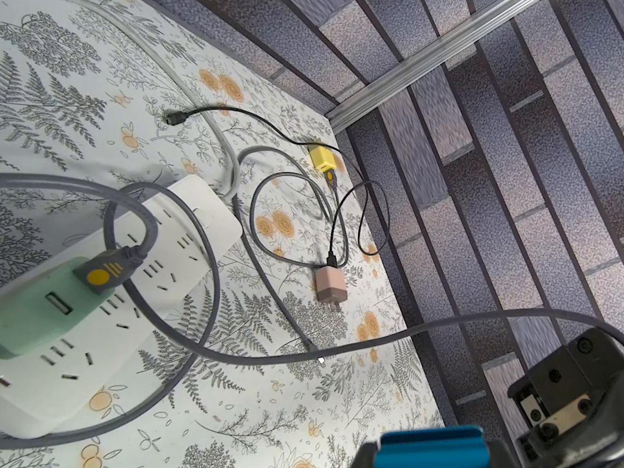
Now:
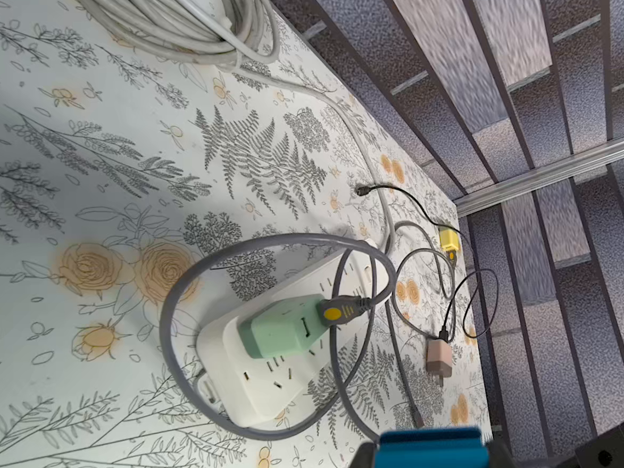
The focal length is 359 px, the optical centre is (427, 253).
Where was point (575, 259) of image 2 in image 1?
[460, 151]
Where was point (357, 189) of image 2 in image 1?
[166, 117]
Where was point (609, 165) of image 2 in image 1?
[477, 43]
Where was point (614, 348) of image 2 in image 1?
[506, 228]
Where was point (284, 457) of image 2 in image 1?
[125, 445]
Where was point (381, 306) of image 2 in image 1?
[235, 249]
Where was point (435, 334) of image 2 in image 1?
[322, 262]
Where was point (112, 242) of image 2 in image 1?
out of view
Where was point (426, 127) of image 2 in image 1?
[257, 26]
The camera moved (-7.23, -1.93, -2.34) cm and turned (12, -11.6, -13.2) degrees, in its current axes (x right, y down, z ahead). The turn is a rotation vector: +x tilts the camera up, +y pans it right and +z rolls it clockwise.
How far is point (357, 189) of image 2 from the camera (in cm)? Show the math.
Match in image 1: (166, 117)
Lens distortion: small, but non-square pixels can throw off triangulation
Depth by eye: about 48.7 cm
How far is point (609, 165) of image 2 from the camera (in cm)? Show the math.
Match in image 1: (477, 43)
Lens distortion: small, but non-square pixels can throw off triangulation
Depth by eye: about 83.1 cm
